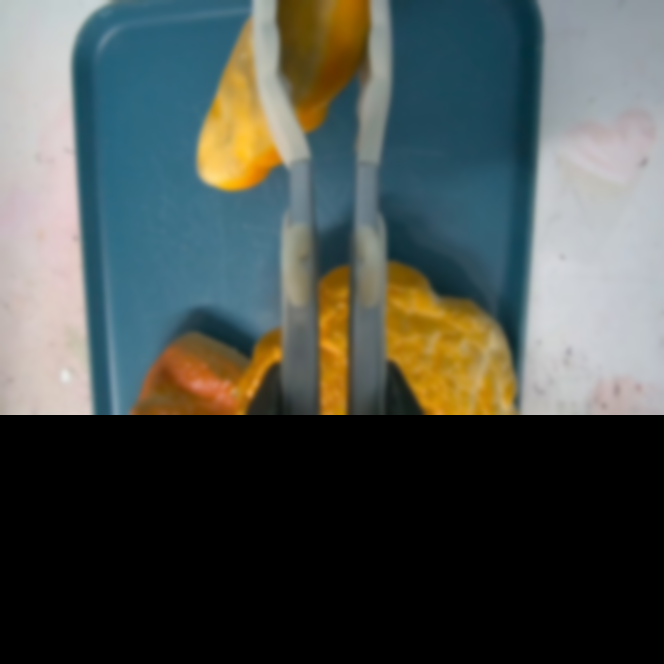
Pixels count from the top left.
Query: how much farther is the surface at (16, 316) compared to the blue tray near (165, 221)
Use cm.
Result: 4.9
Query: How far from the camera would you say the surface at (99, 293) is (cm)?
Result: 21.8
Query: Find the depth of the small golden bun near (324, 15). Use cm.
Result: 10.9
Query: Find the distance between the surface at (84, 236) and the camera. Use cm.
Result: 20.8
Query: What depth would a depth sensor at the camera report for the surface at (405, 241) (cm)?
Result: 16.9
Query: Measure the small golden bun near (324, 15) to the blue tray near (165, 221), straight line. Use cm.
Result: 15.7
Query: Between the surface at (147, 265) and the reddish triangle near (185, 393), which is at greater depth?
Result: surface at (147, 265)
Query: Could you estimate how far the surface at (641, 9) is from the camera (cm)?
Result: 14.1
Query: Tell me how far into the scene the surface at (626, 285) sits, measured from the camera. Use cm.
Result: 15.4
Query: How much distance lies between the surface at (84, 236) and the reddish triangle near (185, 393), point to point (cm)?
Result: 11.9
